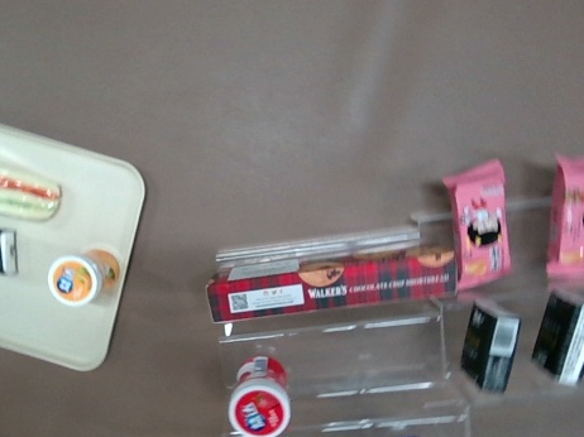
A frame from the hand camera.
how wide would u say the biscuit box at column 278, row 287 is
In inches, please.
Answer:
1.8 in.
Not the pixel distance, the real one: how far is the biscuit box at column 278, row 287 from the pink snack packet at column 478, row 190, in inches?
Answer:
8.8 in.
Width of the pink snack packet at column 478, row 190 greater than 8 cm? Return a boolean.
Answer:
False
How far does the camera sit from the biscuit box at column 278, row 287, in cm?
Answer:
47.2 cm.
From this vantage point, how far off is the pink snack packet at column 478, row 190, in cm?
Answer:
48.5 cm.
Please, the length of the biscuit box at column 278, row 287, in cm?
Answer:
23.5 cm.
